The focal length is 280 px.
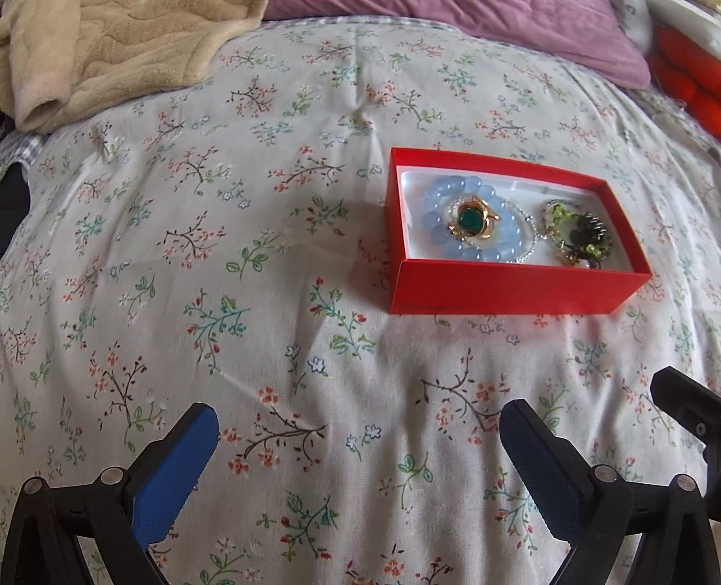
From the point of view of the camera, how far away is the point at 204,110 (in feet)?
0.99

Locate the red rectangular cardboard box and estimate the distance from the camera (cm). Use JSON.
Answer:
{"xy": [505, 287], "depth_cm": 17.6}

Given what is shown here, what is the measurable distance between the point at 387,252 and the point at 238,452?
0.16m

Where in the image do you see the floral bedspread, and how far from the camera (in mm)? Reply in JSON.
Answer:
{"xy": [270, 279], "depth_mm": 205}

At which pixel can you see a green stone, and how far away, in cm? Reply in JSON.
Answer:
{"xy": [471, 220], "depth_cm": 18.3}

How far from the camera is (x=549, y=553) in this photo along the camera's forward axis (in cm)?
12.8

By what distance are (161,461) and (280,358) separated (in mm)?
115

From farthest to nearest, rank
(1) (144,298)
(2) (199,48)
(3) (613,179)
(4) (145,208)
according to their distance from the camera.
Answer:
1. (2) (199,48)
2. (3) (613,179)
3. (4) (145,208)
4. (1) (144,298)

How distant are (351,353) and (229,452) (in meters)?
0.09

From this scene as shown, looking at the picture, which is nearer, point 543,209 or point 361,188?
point 543,209

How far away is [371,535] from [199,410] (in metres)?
0.11

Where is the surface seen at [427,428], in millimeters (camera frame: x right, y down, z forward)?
(37, 69, 171)

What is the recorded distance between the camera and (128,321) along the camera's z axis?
19.4 cm

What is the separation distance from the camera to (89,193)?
281mm

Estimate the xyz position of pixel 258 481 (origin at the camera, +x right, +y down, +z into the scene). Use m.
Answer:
(-0.055, 0.095, 0.152)

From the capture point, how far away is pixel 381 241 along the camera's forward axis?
8.99 inches

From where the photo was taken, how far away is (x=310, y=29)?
0.34m

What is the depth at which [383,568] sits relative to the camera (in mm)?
130

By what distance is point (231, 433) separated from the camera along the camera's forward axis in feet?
0.53

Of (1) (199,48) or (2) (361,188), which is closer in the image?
(2) (361,188)
